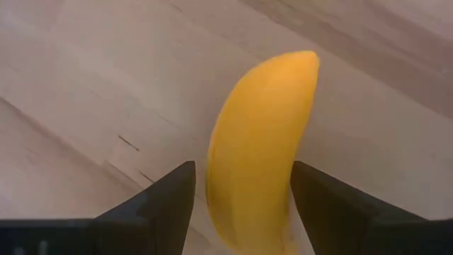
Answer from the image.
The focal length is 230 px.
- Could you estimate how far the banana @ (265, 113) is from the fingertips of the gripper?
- 0.027 m.
